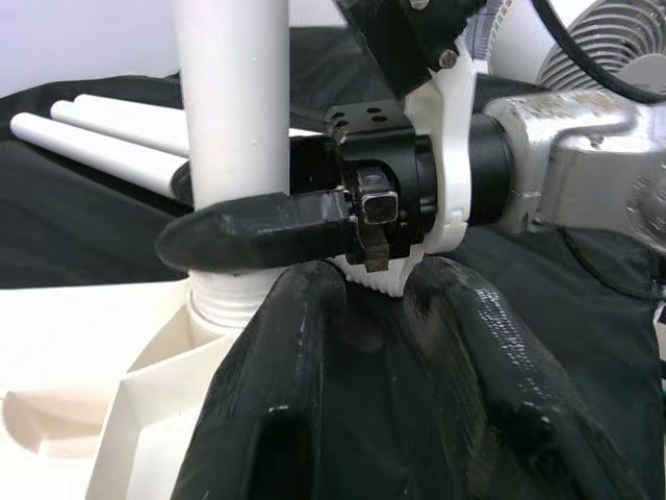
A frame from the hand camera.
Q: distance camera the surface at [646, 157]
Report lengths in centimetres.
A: Approximately 15.4 centimetres.
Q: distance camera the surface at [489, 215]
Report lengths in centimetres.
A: Approximately 16.7 centimetres.
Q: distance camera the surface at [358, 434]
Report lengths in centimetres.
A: Approximately 18.4 centimetres.
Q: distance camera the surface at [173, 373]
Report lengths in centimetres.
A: Approximately 15.8 centimetres.
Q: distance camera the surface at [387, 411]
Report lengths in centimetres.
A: Approximately 19.3 centimetres.
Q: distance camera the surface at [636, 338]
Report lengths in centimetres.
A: Approximately 24.4 centimetres.
